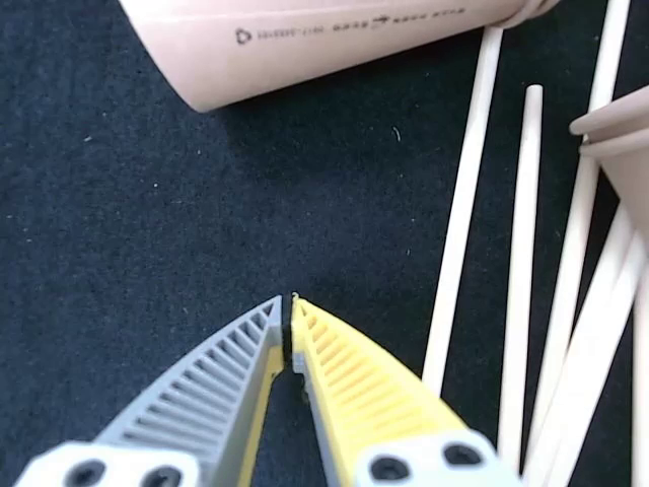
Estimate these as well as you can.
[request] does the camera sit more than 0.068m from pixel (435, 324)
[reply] yep
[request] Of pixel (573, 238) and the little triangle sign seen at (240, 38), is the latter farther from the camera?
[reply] nope
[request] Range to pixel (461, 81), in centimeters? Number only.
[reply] 14
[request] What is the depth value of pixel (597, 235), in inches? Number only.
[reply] 5
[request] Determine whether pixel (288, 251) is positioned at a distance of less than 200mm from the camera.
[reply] yep
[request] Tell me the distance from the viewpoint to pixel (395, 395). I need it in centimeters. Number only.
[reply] 9
